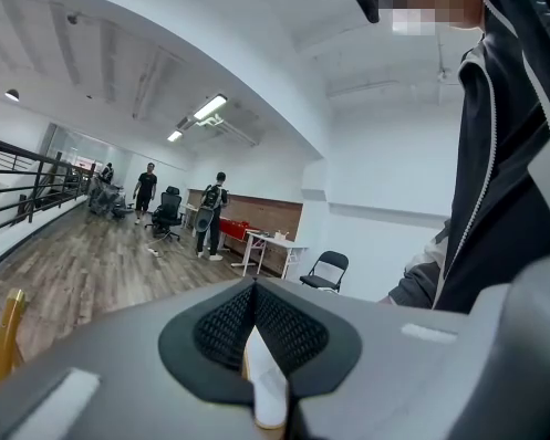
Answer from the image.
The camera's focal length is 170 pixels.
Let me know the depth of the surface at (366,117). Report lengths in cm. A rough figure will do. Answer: 221
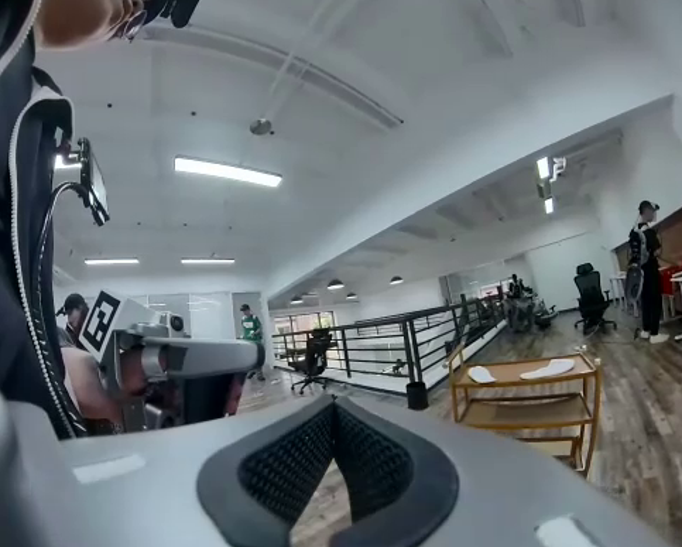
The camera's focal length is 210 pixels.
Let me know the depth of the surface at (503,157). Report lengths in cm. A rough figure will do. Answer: 158
